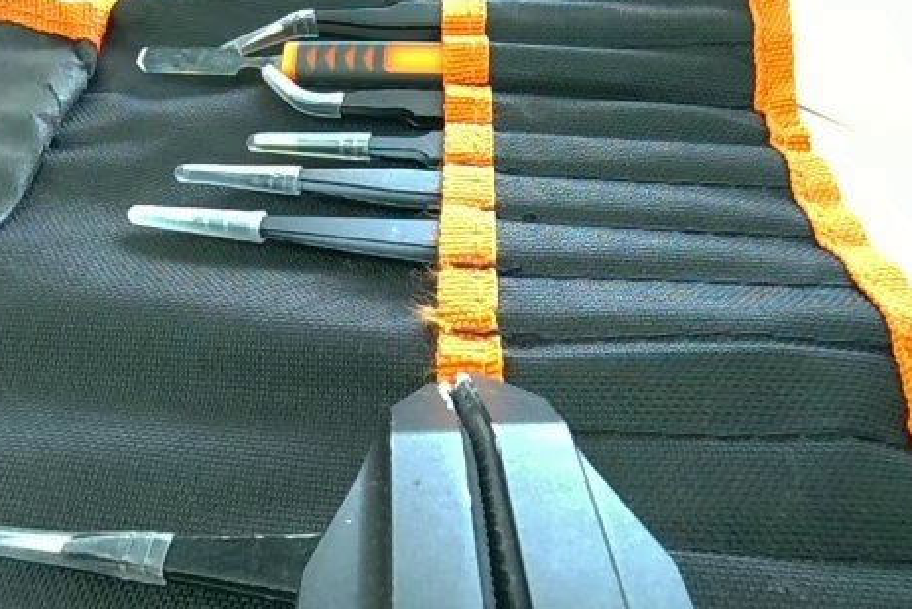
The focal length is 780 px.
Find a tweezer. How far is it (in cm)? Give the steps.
Position in the image: (406, 239)
Endpoints: (149, 227), (437, 241)
Size in the image = √((437 - 149)² + (241 - 227)²) = 288 px
Physical size ≈ 5.5 cm
Depth = focal length · physical size / size in the image = 780 · 5.5 / 288 = 14.9 cm
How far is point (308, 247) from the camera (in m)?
0.145
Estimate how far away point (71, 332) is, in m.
0.130
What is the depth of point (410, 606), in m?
0.061
